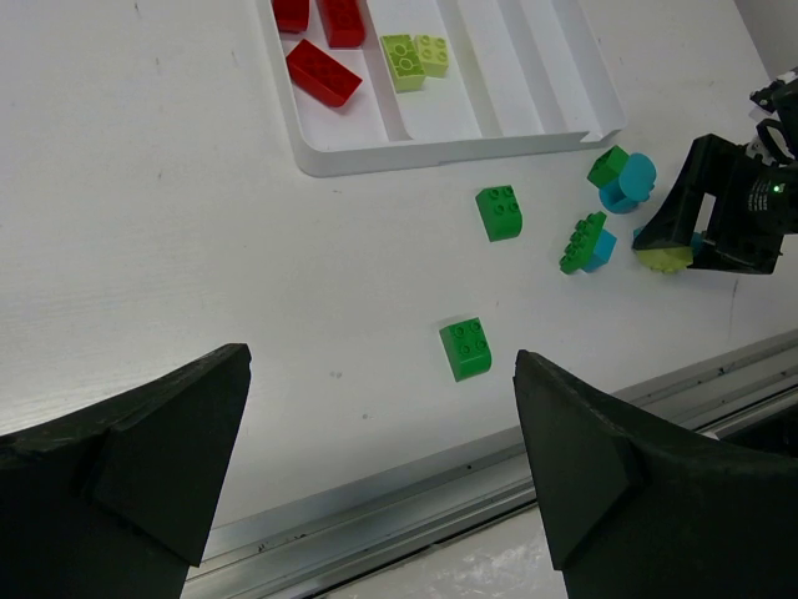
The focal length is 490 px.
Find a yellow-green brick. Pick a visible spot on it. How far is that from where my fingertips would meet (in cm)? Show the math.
Where the fingertips would meet: at (379, 358), depth ≈ 14.9 cm
Yellow-green brick: at (433, 53), depth ≈ 47.4 cm
Ahead = object depth - fingertip depth = 47.4 - 14.9 = 32.5 cm
Right of the fingertips ≈ 3.9 cm
Down from the fingertips ≈ -26.1 cm
Total distance = √(ahead² + right² + down²) = √(32.5² + 3.9² + (-26.1)²) = 41.9 cm
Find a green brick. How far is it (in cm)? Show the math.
Location: (464, 340)
Opposite edges: (458, 323), (476, 375)
Apparent size = √((476 - 458)² + (375 - 323)²) = 55 px
True size ≈ 4.8 cm
Depth = focal length × true size / apparent size = 490 × 4.8 / 55 = 42.8 cm
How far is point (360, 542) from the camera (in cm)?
37.5
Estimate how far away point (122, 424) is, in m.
0.084
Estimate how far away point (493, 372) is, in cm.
43.7
